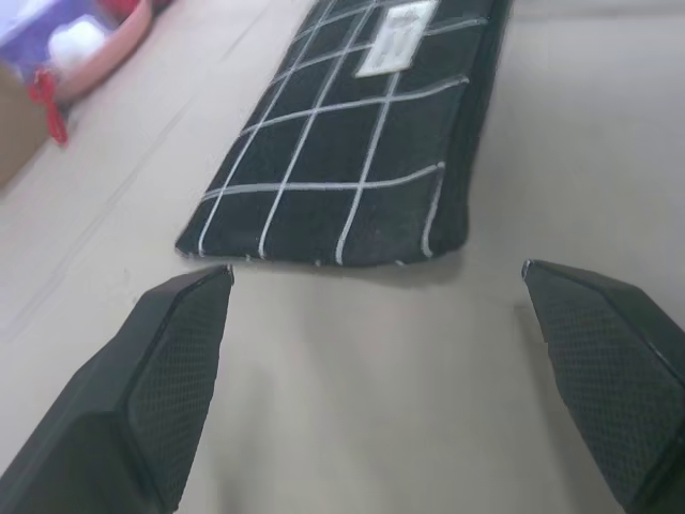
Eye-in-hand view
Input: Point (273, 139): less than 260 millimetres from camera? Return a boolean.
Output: true
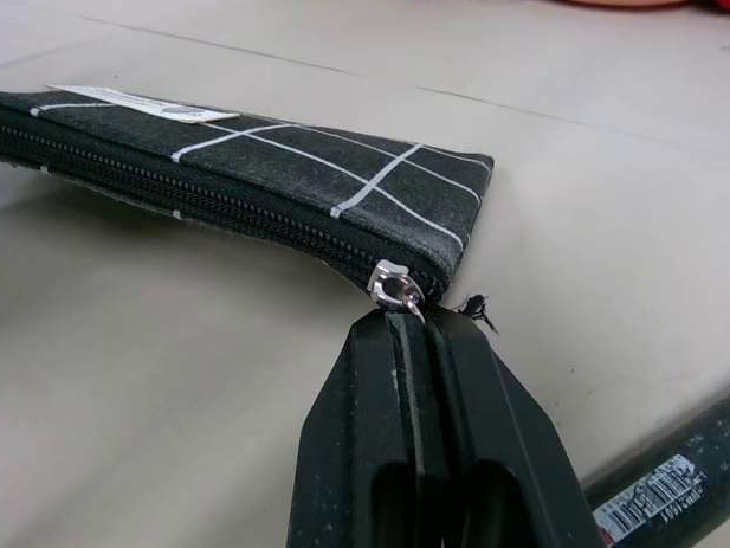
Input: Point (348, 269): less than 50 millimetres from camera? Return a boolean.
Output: false
